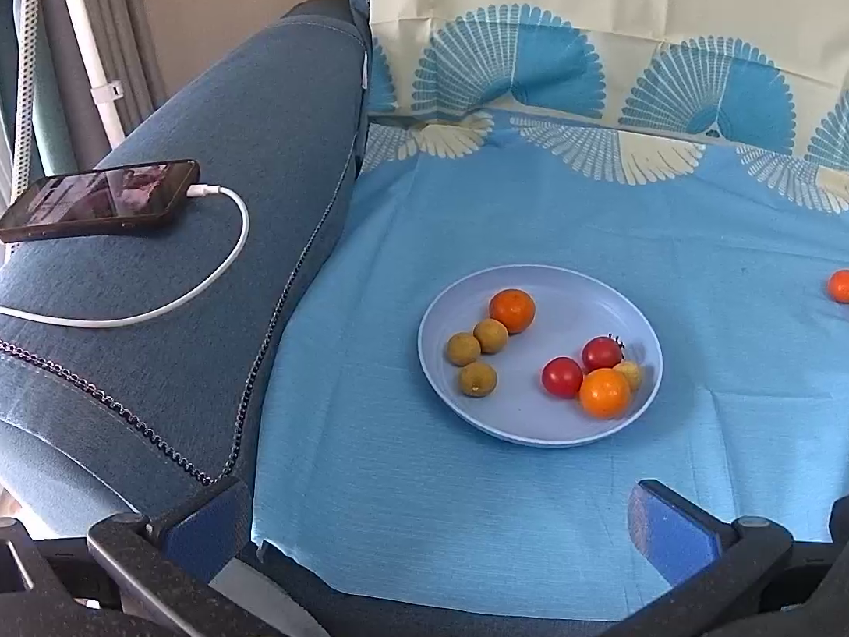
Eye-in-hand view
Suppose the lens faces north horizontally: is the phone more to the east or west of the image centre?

west

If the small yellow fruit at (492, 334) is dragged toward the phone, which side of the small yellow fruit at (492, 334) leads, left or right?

left

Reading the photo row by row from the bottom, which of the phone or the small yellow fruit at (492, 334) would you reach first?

the small yellow fruit

